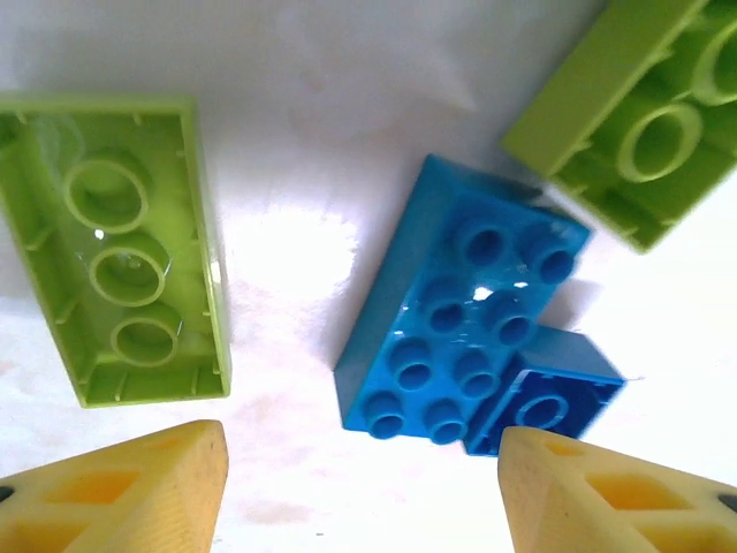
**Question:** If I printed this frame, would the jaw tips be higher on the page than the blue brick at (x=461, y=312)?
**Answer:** No.

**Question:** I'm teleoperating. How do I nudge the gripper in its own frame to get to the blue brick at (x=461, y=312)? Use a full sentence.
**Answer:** In the end effector's own frame, reaching the blue brick at (x=461, y=312) takes a move of 20 millimeters right, 25 millimeters up and 12 millimeters forward.

